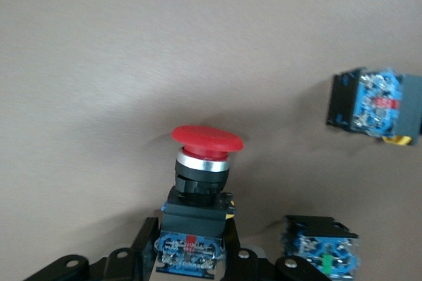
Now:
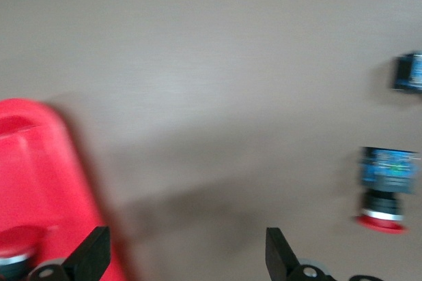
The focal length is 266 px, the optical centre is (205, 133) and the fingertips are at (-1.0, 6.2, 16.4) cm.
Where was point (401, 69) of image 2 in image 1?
[339, 98]
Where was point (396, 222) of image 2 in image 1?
out of view
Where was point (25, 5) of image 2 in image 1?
out of view
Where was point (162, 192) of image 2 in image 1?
out of view
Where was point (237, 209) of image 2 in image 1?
out of view
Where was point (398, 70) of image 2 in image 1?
[335, 99]
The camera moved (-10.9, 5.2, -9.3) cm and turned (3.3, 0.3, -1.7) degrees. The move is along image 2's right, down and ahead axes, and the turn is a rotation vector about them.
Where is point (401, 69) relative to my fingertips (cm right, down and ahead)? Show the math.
Same point in image 1: (339, 98)
Lens distortion: small
Corrected for the turn = (339, 98) rotated by (-3.3, -0.3, 1.7) degrees = (337, 117)
Shift in x = 337 − 401 = -64 px
Pixels from centre = 337 − 205 = 132 px
Depth = (focal length × move right − pixels from centre × move ahead) ÷ shift = (266 × (-10.9) − 132 × (-9.3)) ÷ (-64) = (-2899.4 − (-1227.6)) ÷ (-64) = -1671.8 ÷ (-64) = 26.1 cm
Right of the camera ≈ 19.5 cm
Down from the camera ≈ -6.4 cm
Offset = (right, down, depth) − fingertips = (19.5, -6.4, 26.1) − (-1.0, 6.2, 16.4) = (20.5, -12.6, 9.7) cm
Between the fingers? no
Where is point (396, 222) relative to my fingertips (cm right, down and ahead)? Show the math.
Same point in image 1: out of view, so can't triangulate
Estimated depth ≈ 24.3 cm
Right of the camera ≈ 17.7 cm
Down from the camera ≈ 8.3 cm
Offset = (right, down, depth) − fingertips = (17.7, 8.3, 24.3) − (-1.0, 6.2, 16.4) = (18.7, 2.1, 7.9) cm
Between the fingers? no
